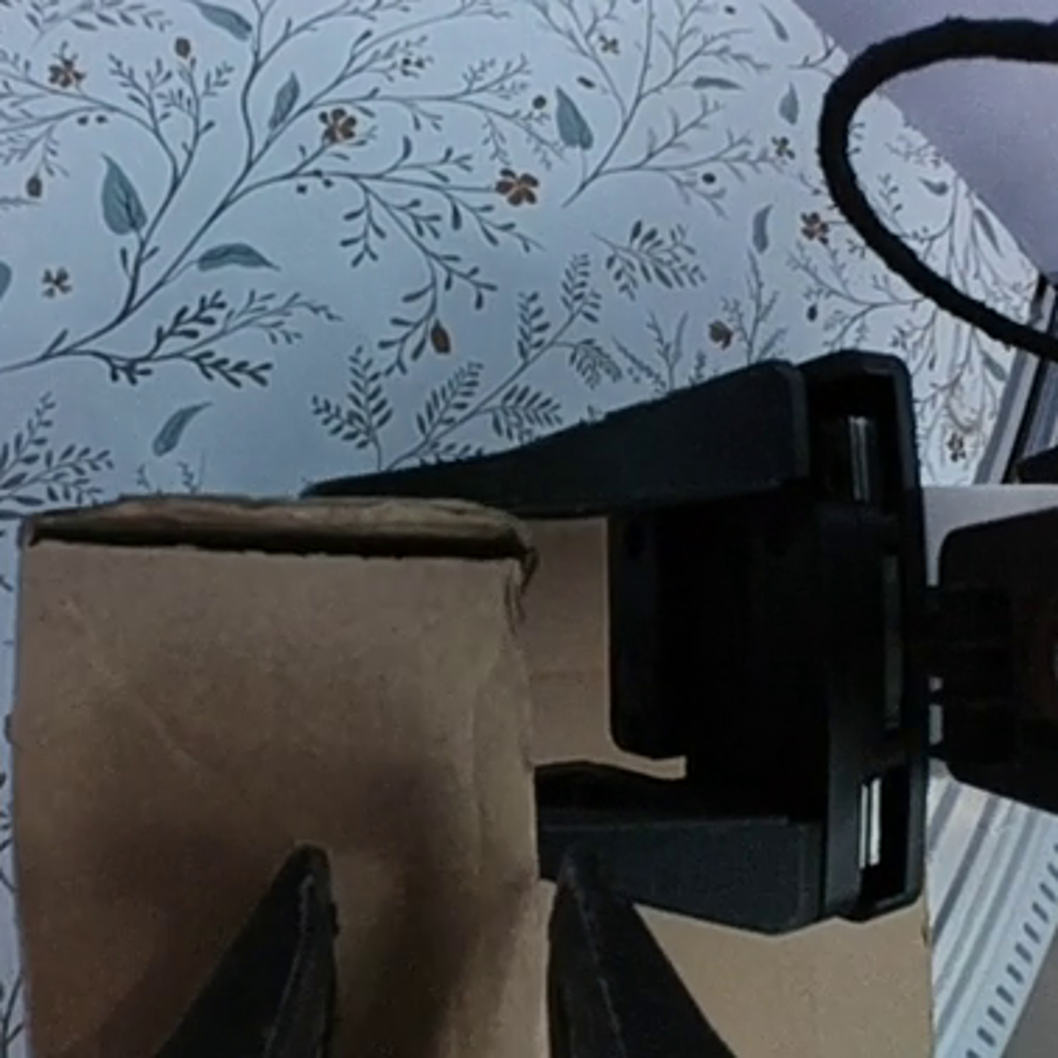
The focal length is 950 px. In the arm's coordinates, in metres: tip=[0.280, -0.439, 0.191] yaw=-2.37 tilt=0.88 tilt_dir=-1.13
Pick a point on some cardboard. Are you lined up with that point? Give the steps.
Cardboard: at (258, 754)
Where the gripper would land if lowered straight down: (418, 885)
Error right in the picture ≈ -0.018 m
Error up in the picture ≈ 0.015 m
Picture right, in the arm's axes = (cos(yaw), sin(yaw)) = (cos(-2.37), sin(-2.37)) = (-0.717, -0.697)
Picture up, in the arm's axes = (-sin(yaw), cos(yaw)) = (0.697, -0.717)
Move = error right · picture right + error up · picture up = -0.018 · (-0.717, -0.697) + 0.015 · (0.697, -0.717) = (0.023, 0.002) m
Target = tip + move = (0.280, -0.439) + (0.023, 0.002) = (0.303, -0.437) m
Length of the move = √(0.023² + 0.002²) = 0.023 m
Lined up (within 0.02 m)? 0.023 ≥ 0.02, so no
